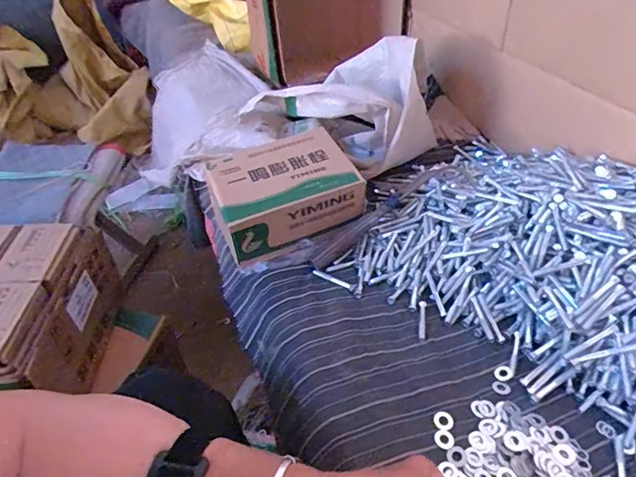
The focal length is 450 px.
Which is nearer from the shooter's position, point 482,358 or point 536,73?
point 482,358

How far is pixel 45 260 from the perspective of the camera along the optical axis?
668 millimetres

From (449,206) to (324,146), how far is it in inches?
7.25

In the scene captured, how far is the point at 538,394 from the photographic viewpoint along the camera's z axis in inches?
17.08

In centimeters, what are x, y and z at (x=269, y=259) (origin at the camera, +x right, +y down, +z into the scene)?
(-6.2, 2.7, 57.0)

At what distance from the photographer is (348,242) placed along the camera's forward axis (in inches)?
22.63

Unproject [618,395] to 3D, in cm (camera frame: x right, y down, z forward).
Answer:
(28.6, 15.0, 42.5)

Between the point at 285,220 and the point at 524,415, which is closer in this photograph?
the point at 524,415

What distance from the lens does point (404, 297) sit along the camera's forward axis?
1.739ft

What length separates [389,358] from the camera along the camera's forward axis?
455 mm

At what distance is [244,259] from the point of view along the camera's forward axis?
1.856ft

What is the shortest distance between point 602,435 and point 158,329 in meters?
0.69

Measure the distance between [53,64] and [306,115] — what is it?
1203 millimetres

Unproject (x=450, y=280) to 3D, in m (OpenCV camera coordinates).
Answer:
(0.159, 0.051, 0.537)

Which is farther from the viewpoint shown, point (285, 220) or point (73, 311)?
point (73, 311)

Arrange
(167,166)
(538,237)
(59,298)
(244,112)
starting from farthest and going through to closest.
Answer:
(167,166), (244,112), (59,298), (538,237)

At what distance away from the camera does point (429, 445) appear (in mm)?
394

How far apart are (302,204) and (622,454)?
39.9cm

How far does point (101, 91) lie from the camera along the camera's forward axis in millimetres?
1608

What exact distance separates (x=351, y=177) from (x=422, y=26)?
53.8cm

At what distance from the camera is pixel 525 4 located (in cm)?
68.3

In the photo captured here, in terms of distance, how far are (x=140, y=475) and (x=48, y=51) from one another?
1596 mm

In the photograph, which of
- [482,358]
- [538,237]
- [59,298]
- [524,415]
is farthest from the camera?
[59,298]
